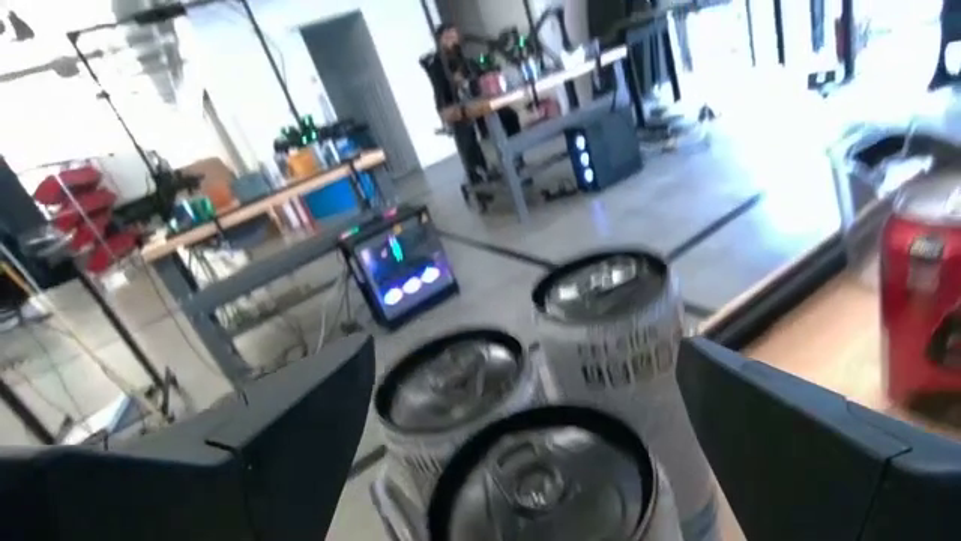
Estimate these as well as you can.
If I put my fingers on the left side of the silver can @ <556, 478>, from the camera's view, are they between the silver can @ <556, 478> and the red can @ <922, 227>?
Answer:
No
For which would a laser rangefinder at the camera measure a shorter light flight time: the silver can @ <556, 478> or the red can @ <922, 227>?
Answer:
The silver can
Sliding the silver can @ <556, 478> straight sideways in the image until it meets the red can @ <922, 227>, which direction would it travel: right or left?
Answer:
Right
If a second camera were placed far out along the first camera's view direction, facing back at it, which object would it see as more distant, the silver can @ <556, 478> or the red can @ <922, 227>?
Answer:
The silver can
